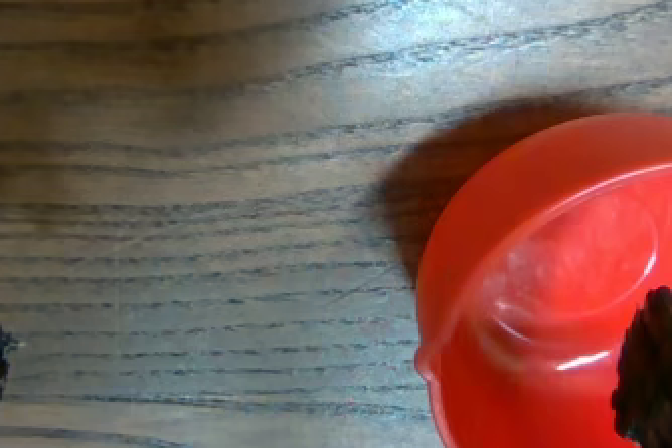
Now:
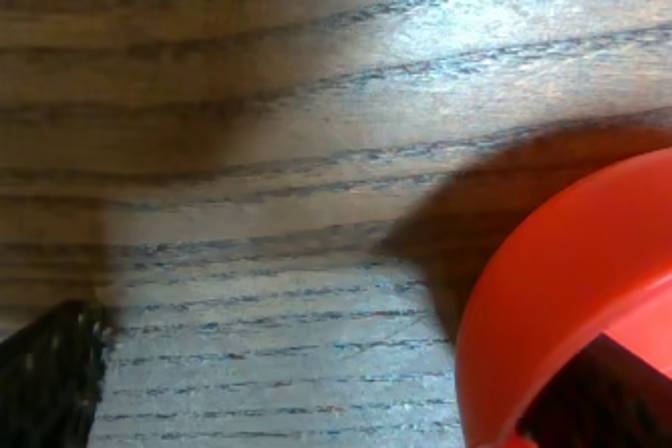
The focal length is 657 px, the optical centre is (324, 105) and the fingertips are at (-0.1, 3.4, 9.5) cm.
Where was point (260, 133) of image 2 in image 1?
[256, 112]
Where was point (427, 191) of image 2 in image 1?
[394, 160]
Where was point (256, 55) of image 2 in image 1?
[253, 47]
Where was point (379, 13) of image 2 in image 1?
[352, 13]
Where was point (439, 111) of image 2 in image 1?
[403, 93]
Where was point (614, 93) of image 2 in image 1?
[545, 78]
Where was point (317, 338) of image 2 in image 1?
[305, 285]
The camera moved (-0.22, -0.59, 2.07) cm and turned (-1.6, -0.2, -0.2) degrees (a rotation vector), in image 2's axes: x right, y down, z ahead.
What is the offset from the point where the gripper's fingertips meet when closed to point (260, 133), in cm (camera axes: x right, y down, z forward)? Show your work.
Same point in image 1: (256, 112)
Lens distortion: small
Corrected for the turn = (256, 112) rotated by (1.6, 0.2, 0.2) degrees = (258, 93)
Parallax in y = 93 - 133 = -40 px
Pixels from centre = 93 - 105 = -12 px
Depth = (focal length · move down - pixels from centre · move ahead) / parallax = (657 · (-0.59) - (-12) · 2.07) / (-40) = (-387.63 - (-24.84)) / (-40) = -362.79 / (-40) = 9.1 cm
Right of the camera = (x - centre x) · depth / focal length = (260 - 324) · 9.1 / 657 = -0.9 cm
Down from the camera = (y - centre y) · depth / focal length = (133 - 105) · 9.1 / 657 = 0.4 cm
Offset = (right, down, depth) - fingertips = (-0.9, 0.4, 9.1) - (-0.1, 3.4, 9.5) = (-0.8, -3.0, -0.4) cm
Would closing now pinch that exact spot? no
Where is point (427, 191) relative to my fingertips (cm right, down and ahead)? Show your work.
Same point in image 1: (394, 160)
Lens distortion: small
Corrected for the turn = (394, 160) rotated by (1.6, 0.2, 0.2) degrees = (396, 142)
Parallax in y = 142 - 191 = -49 px
Pixels from centre = 142 - 105 = 37 px
Depth = (focal length · move down - pixels from centre · move ahead) / parallax = (657 · (-0.59) - 37 · 2.07) / (-49) = (-387.63 - 76.59) / (-49) = -464.22 / (-49) = 9.5 cm
Right of the camera = (x - centre x) · depth / focal length = (427 - 324) · 9.5 / 657 = 1.5 cm
Down from the camera = (y - centre y) · depth / focal length = (191 - 105) · 9.5 / 657 = 1.2 cm
Offset = (right, down, depth) - fingertips = (1.5, 1.2, 9.5) - (-0.1, 3.4, 9.5) = (1.6, -2.2, 0.0) cm
Would closing now pinch that exact spot? no
